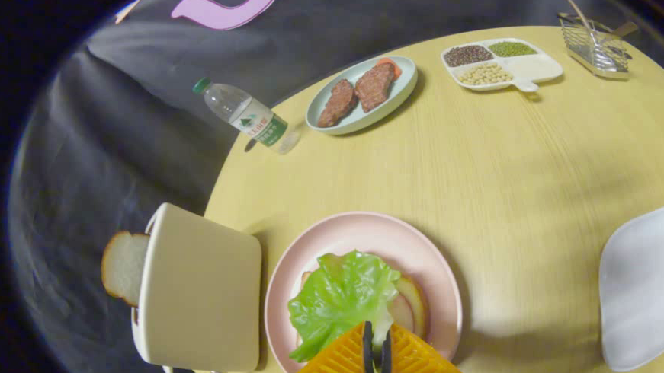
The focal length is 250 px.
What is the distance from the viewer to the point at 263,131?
0.421 meters

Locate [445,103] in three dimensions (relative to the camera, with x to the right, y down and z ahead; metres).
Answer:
(0.142, -0.133, 0.293)

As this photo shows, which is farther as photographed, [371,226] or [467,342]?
[371,226]

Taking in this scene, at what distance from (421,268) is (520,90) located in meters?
0.282

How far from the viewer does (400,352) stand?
9.1 cm

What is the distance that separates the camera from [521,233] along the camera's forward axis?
0.517ft

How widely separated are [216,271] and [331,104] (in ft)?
1.150

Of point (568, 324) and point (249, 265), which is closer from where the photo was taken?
point (568, 324)

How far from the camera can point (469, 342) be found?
13.4 cm

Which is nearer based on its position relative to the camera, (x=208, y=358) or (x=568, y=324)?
(x=568, y=324)

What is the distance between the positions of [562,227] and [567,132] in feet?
0.409

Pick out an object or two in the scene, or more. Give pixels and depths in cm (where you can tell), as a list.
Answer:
- pink plate (419, 248): 18.8 cm
- green lettuce leaf (341, 299)
- bread slice (125, 267)
- plastic water bottle (245, 115)
- yellow table (534, 172): 17.5 cm
- cream toaster (199, 293): 23.1 cm

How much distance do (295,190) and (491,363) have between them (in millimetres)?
351

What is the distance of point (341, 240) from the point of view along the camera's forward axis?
0.253 m

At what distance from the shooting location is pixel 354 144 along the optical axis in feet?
1.164

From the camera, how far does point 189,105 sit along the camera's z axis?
77.2cm

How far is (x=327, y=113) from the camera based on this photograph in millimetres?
418

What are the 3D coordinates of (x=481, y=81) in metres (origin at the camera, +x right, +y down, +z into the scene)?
(0.175, -0.164, 0.251)
